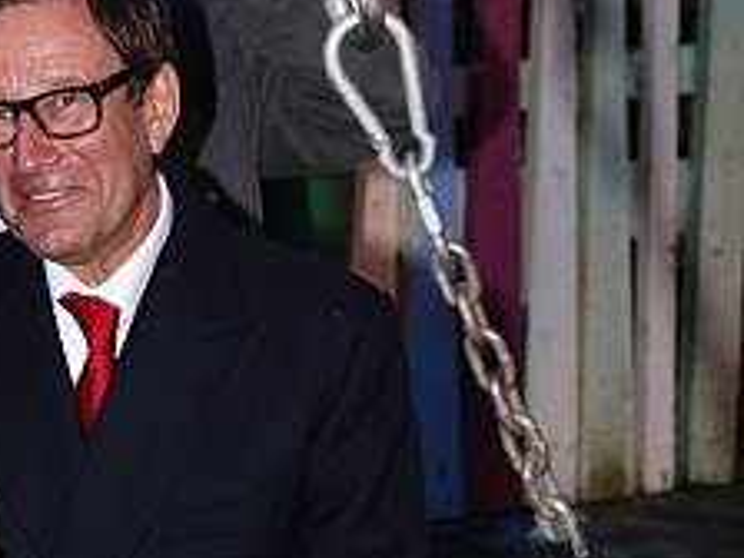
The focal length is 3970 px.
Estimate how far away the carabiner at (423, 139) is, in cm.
304.9
